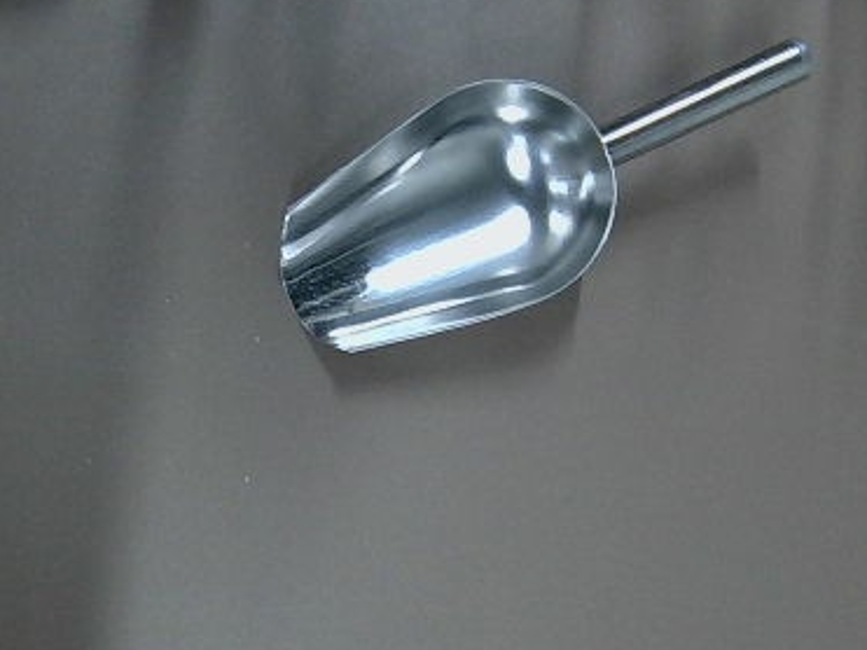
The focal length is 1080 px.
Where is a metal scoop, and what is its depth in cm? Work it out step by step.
Pixel: (477, 209)
Edges: (486, 82), (599, 251)
Size in the image = √((599 − 486)² + (251 − 82)²) = 203 px
Real size ≈ 8.7 cm
Depth = focal length × real size / size in the image = 1080 × 8.7 / 203 = 46.3 cm
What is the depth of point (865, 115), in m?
0.516
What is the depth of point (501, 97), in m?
0.464
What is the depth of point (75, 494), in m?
0.482
